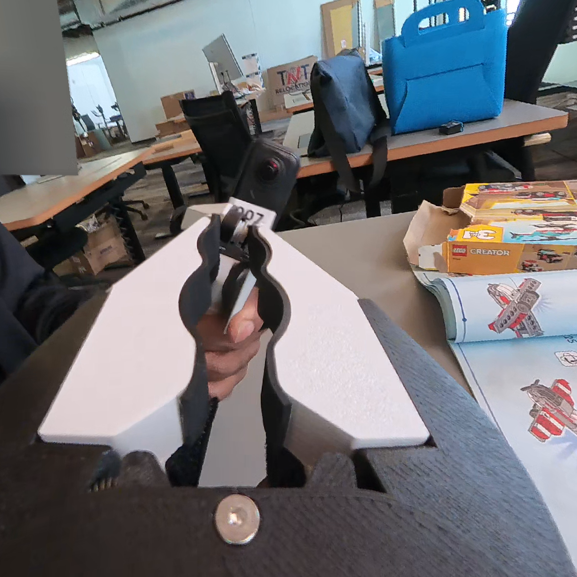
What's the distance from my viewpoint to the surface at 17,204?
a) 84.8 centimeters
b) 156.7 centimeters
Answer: b
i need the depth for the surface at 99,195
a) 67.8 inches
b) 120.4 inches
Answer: a
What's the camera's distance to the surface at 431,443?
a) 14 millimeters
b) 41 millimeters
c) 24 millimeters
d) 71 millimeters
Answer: d
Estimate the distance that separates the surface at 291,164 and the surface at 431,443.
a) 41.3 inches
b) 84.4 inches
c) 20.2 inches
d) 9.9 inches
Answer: d
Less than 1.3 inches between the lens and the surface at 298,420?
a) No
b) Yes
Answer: a
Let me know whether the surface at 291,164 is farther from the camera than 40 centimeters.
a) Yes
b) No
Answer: b
